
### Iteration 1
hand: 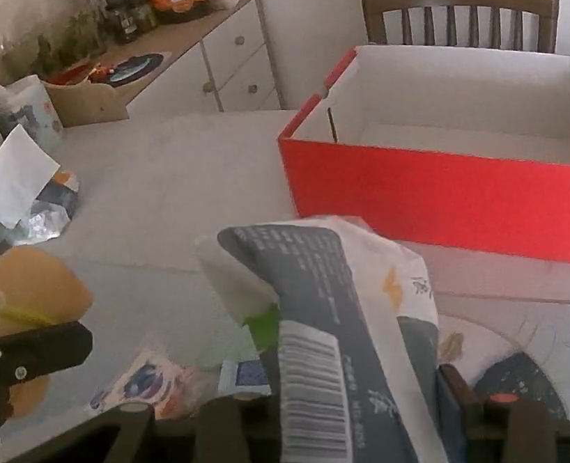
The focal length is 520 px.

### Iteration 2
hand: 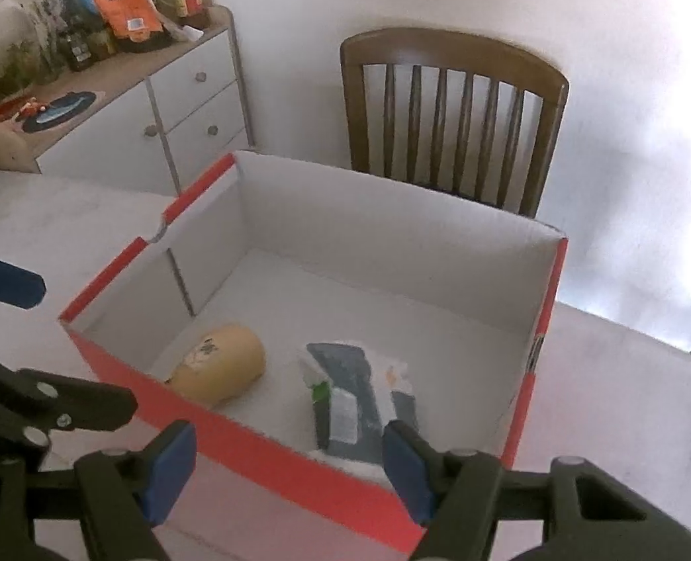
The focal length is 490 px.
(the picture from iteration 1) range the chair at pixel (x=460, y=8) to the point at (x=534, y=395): 103.7 cm.
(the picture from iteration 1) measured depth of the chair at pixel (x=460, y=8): 110.2 cm.
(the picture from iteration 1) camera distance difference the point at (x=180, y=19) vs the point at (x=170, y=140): 40.0 cm.
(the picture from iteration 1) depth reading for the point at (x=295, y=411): 9.5 cm.
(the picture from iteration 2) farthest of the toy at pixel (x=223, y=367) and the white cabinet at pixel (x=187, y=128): The white cabinet.
